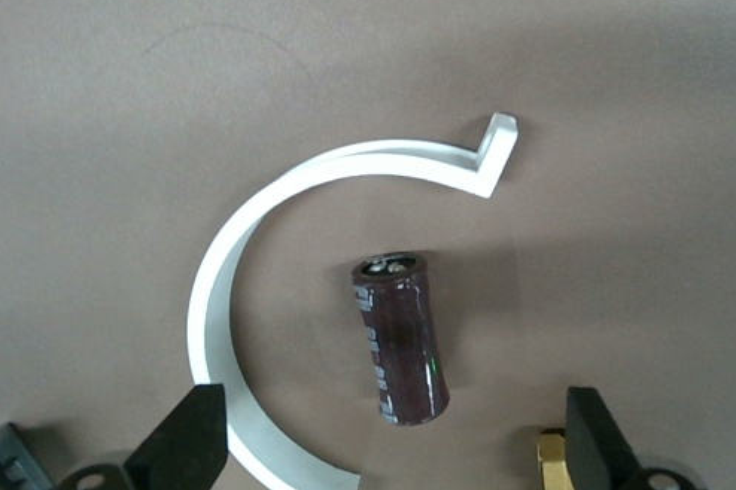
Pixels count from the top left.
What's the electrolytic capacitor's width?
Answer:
About 2.5 cm
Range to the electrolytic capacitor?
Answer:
About 21.5 cm
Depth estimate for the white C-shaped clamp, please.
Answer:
About 24.0 cm
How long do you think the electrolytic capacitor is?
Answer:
About 6.7 cm
